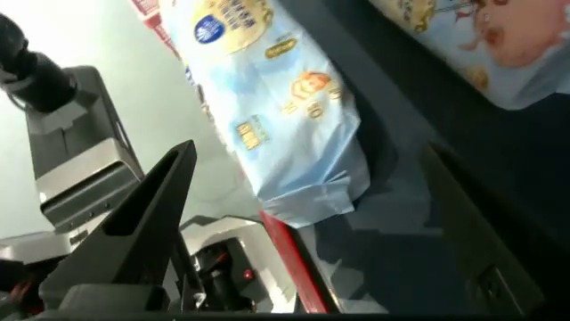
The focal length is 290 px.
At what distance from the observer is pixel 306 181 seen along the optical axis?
169 mm

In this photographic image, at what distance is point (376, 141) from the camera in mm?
238

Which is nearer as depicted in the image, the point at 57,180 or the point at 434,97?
the point at 434,97

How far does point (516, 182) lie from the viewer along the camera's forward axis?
0.20 meters

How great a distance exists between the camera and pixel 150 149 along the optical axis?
133.7cm

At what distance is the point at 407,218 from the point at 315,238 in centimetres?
6.9

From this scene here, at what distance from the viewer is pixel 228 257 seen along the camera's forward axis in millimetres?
943

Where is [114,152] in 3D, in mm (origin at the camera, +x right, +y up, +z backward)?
(-259, 12, -449)

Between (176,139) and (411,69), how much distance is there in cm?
124.0

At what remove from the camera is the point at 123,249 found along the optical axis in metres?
0.07

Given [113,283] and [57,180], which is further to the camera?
[57,180]

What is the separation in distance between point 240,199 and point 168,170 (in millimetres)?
1100

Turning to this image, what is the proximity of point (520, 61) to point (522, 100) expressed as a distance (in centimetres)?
4.5

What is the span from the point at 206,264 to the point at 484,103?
35.43 inches

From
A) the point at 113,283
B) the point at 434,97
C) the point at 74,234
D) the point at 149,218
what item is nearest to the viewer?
the point at 113,283

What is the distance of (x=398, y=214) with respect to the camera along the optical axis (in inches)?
8.41

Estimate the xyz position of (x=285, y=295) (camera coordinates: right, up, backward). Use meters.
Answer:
(0.012, -0.407, -0.872)

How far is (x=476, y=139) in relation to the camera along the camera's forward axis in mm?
216

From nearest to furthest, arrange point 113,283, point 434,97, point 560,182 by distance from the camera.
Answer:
point 113,283 < point 560,182 < point 434,97

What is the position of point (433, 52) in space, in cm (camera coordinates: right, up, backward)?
(12.7, 9.1, -24.0)

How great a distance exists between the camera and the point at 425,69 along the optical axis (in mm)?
247

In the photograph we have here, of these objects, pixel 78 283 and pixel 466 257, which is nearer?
pixel 78 283

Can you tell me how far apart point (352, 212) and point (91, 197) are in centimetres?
41.0
